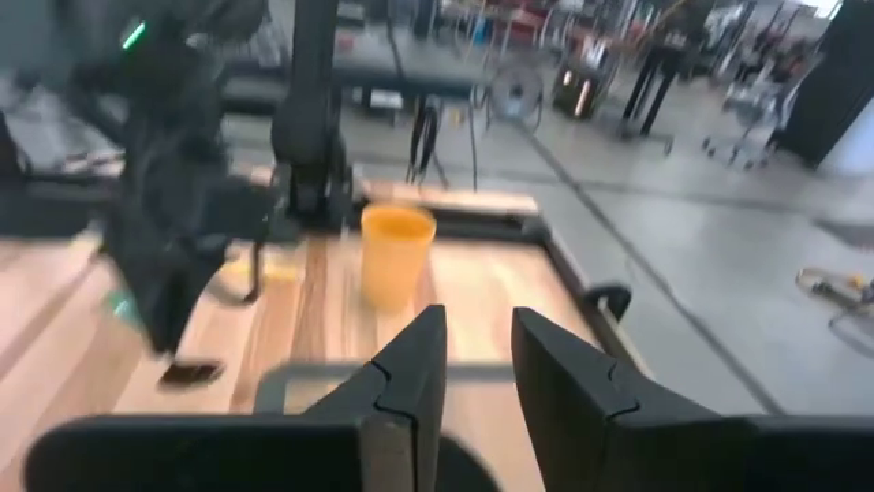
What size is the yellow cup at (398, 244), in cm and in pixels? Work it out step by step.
Real size ≈ 11.9 cm
Opposite edges: (398, 205), (398, 309)
Apparent size = 309 - 205 = 104 px
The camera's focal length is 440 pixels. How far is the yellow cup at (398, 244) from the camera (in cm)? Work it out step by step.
Distance = focal length · real size / apparent size = 440 · 11.9 / 104 = 50.3 cm
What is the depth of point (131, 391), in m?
0.367
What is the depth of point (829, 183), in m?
4.726
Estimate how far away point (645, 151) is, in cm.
437.6
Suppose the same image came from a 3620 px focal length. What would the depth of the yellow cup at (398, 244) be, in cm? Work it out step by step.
Distance = focal length · real size / apparent size = 3620 · 11.9 / 104 = 414.2 cm
